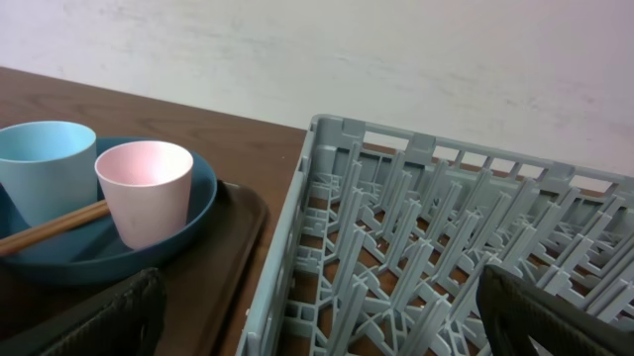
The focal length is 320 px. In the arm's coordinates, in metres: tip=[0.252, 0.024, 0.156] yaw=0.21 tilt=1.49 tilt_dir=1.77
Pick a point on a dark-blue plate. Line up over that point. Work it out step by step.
Dark-blue plate: at (109, 261)
Spot straight below the gripper: below the picture
Gap right in the picture ≈ -0.133 m
Gap up in the picture ≈ 0.102 m
Picture right, in the arm's axes = (cos(yaw), sin(yaw)) = (cos(0.21), sin(0.21)) = (0.978, 0.208)
Picture up, in the arm's axes = (-sin(yaw), cos(yaw)) = (-0.208, 0.978)
Move = gap right × picture right + gap up × picture up = -0.133 × (0.978, 0.208) + 0.102 × (-0.208, 0.978) = (-0.151, 0.072) m
Target = tip + move = (0.252, 0.024) + (-0.151, 0.072) = (0.101, 0.096) m
Length of the move = √((-0.151)² + 0.072²) = 0.167 m
Already lined up (within 0.02 m)? 0.167 ≥ 0.02, so no
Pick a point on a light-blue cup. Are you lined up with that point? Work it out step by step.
Light-blue cup: at (47, 147)
Spot straight below the gripper: below the picture
Gap right in the picture ≈ -0.240 m
Gap up in the picture ≈ 0.202 m
Picture right, in the arm's axes = (cos(yaw), sin(yaw)) = (cos(0.21), sin(0.21)) = (0.978, 0.208)
Picture up, in the arm's axes = (-sin(yaw), cos(yaw)) = (-0.208, 0.978)
Move = gap right × picture right + gap up × picture up = -0.240 × (0.978, 0.208) + 0.202 × (-0.208, 0.978) = (-0.277, 0.148) m
Target = tip + move = (0.252, 0.024) + (-0.277, 0.148) = (-0.025, 0.172) m
Length of the move = √((-0.277)² + 0.148²) = 0.314 m
Lined up (within 0.02 m)? 0.314 ≥ 0.02, so no
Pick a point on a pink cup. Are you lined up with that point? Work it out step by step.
Pink cup: at (144, 167)
Spot straight below the gripper: below the picture
Gap right in the picture ≈ -0.151 m
Gap up in the picture ≈ 0.201 m
Picture right, in the arm's axes = (cos(yaw), sin(yaw)) = (cos(0.21), sin(0.21)) = (0.978, 0.208)
Picture up, in the arm's axes = (-sin(yaw), cos(yaw)) = (-0.208, 0.978)
Move = gap right × picture right + gap up × picture up = -0.151 × (0.978, 0.208) + 0.201 × (-0.208, 0.978) = (-0.189, 0.165) m
Target = tip + move = (0.252, 0.024) + (-0.189, 0.165) = (0.063, 0.189) m
Length of the move = √((-0.189)² + 0.165²) = 0.251 m
Lined up (within 0.02 m)? 0.251 ≥ 0.02, so no
